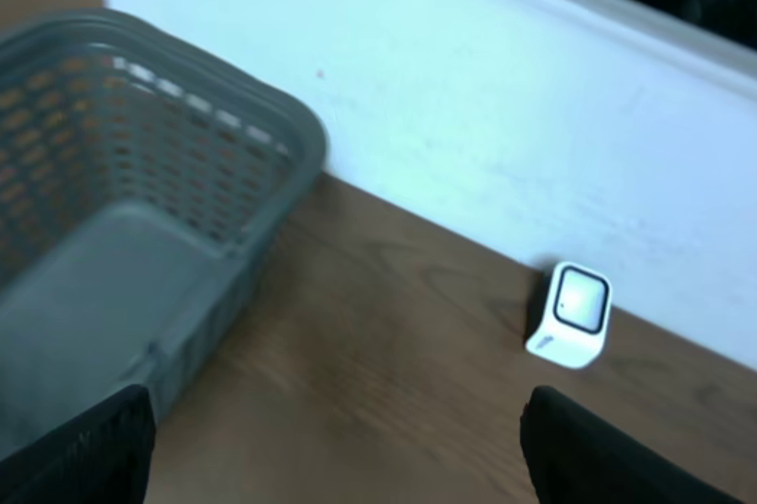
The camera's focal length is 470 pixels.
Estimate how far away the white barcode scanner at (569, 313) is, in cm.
66.2
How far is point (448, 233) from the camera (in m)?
0.768
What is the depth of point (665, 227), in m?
0.620
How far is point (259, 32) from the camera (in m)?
0.639
